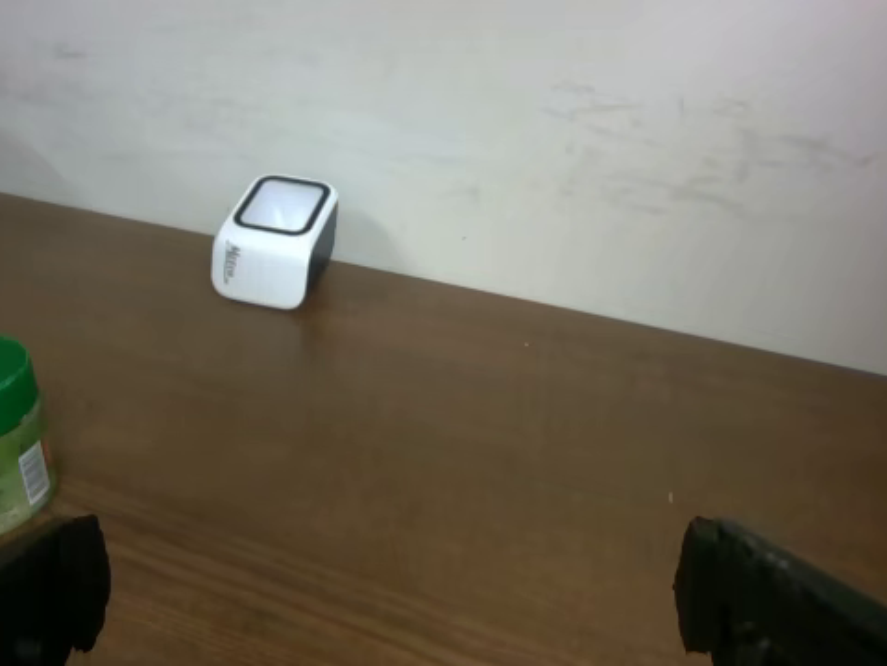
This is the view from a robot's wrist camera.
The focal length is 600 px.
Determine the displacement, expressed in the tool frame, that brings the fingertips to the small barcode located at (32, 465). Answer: 0.175 m to the left, 0.112 m down, 0.168 m forward
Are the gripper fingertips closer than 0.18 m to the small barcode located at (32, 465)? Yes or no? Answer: no
